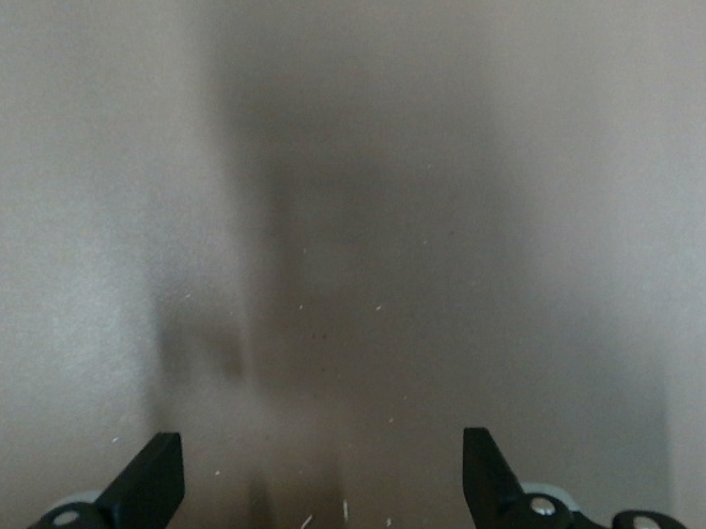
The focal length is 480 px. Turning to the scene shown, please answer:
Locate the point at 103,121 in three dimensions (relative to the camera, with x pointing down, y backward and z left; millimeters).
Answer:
(-59, -198, 104)

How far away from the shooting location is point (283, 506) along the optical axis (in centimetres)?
22.6

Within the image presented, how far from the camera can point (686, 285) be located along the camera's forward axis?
26.4 cm

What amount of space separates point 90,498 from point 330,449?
0.345ft

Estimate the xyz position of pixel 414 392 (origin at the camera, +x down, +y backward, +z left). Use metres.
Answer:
(0.063, -0.236, -0.030)

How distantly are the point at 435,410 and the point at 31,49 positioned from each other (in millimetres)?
237

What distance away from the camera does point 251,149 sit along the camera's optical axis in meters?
0.21

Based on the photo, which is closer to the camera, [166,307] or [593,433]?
[166,307]

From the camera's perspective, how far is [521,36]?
0.767 ft

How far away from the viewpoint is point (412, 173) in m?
0.23

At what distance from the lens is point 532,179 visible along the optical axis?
0.790 ft

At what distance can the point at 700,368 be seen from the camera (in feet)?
0.89

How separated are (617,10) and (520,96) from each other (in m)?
0.07

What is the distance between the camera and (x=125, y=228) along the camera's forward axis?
20.2cm

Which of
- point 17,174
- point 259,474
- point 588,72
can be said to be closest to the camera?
point 17,174

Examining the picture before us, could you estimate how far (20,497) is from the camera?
0.661 ft

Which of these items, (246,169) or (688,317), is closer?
(246,169)

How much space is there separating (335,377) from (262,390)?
0.112 feet

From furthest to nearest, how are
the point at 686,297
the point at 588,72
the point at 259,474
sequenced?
the point at 686,297 → the point at 588,72 → the point at 259,474

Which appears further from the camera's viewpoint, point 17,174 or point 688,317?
point 688,317

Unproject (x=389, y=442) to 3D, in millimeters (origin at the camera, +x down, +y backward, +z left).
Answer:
(88, -235, -18)

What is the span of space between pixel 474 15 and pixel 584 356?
0.18 m

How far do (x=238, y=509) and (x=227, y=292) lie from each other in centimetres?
10.2
